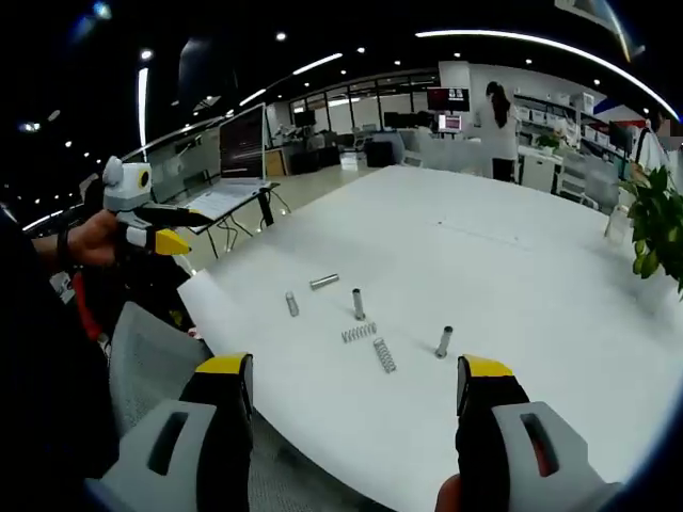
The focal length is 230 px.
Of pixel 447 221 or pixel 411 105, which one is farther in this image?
pixel 411 105

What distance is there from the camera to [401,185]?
888 millimetres

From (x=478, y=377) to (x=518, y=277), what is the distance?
393 millimetres

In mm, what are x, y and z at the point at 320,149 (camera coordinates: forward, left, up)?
(4811, 690, 2592)

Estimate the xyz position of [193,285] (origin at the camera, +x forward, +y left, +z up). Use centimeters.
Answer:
(49.1, 41.2, -6.5)

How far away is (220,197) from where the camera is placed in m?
0.596

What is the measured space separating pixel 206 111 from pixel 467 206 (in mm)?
6683

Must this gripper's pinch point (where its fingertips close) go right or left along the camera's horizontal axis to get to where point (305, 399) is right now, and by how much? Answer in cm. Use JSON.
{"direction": "left", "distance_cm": 6.1}

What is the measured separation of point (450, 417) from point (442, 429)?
18 mm

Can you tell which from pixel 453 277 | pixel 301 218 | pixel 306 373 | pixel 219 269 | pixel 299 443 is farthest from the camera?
pixel 301 218

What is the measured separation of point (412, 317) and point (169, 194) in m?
6.339

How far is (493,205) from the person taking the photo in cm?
64.2

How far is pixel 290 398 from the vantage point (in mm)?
250

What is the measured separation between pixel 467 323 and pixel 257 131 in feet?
2.220

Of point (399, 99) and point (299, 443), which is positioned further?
point (399, 99)

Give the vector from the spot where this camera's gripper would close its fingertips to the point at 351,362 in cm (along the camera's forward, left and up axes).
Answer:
(16.4, 0.2, -7.8)

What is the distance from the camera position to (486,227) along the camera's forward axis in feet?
1.737

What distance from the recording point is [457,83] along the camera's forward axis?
369.1cm

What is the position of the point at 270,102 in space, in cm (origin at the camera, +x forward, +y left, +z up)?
(507.5, 230.1, 456.0)

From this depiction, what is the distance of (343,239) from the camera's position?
1.867 feet

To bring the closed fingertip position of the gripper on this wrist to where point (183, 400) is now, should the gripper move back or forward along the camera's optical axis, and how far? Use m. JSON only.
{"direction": "back", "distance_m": 0.068}

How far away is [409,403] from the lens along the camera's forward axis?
0.227 metres

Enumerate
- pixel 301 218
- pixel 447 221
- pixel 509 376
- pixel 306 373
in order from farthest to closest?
pixel 301 218, pixel 447 221, pixel 306 373, pixel 509 376

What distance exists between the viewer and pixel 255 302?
0.414 metres

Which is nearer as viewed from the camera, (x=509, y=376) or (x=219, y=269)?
(x=509, y=376)

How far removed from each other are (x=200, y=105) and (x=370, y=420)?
6657 mm

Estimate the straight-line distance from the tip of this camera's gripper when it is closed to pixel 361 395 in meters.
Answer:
0.162
